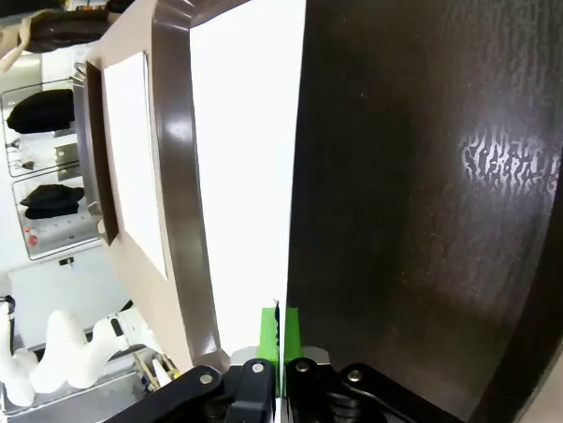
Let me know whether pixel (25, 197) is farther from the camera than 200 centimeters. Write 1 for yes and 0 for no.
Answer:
1
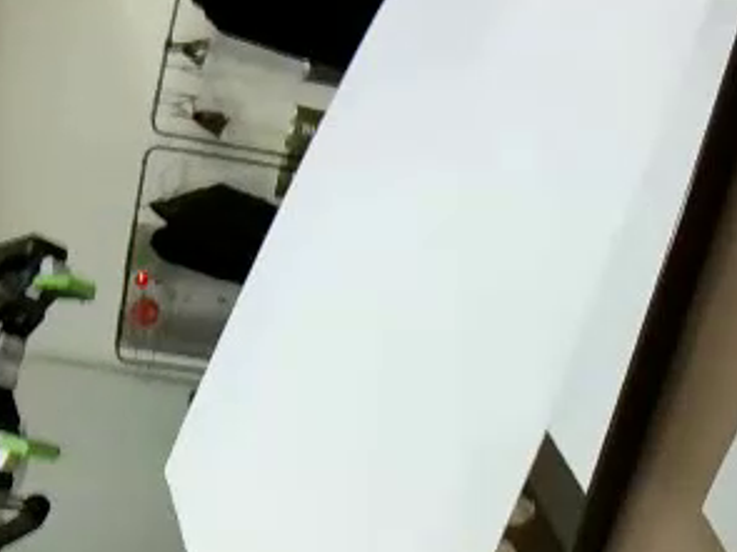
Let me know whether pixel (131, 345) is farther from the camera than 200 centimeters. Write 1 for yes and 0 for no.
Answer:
1
